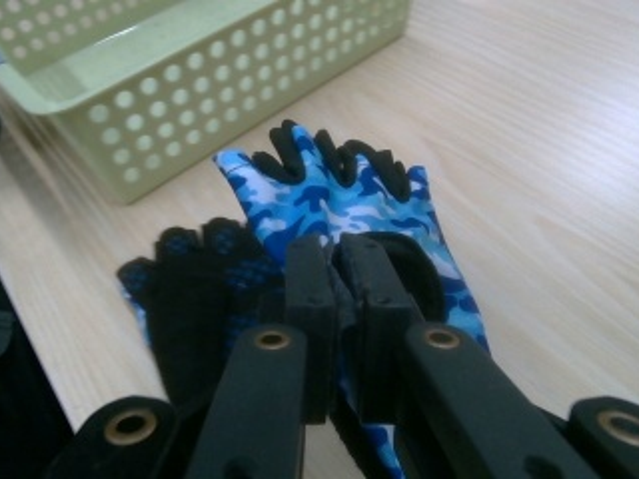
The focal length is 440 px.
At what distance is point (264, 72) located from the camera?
27.5 cm

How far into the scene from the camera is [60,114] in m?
0.20

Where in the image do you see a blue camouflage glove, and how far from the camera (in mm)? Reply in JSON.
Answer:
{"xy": [336, 210], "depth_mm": 135}

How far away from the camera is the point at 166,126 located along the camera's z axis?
0.806 feet

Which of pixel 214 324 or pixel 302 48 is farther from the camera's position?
pixel 302 48

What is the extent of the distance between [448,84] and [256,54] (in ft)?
0.48

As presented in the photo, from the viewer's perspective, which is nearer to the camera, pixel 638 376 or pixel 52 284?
pixel 638 376

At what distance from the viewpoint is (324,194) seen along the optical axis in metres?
0.14

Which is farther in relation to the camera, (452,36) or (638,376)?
(452,36)

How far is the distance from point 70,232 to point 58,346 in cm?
7.5

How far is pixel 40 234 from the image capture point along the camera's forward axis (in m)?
0.26

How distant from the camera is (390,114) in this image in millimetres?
307

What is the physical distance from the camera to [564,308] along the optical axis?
0.22 m

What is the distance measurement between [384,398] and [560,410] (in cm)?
15.9

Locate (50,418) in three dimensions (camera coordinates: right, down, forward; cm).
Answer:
(-20.2, 13.5, 31.1)

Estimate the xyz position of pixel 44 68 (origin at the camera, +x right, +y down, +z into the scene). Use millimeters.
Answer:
(-235, -147, 353)

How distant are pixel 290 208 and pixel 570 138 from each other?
0.24 metres

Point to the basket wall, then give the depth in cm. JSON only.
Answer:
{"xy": [196, 110], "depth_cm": 25.5}

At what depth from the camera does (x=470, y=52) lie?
34.4 cm
